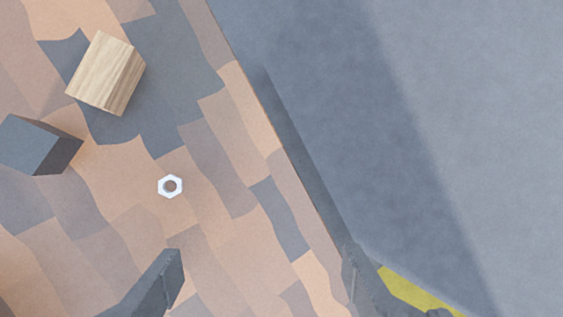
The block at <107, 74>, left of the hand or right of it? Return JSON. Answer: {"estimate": "left"}
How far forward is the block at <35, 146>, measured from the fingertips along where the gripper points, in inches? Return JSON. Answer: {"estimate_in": 1.5}
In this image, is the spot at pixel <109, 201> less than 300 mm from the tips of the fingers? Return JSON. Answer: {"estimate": true}
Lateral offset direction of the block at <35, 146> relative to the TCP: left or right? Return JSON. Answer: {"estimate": "left"}
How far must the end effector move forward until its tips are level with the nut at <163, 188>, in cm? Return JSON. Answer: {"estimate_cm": 6.4}
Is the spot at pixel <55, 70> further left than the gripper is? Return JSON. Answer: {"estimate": true}
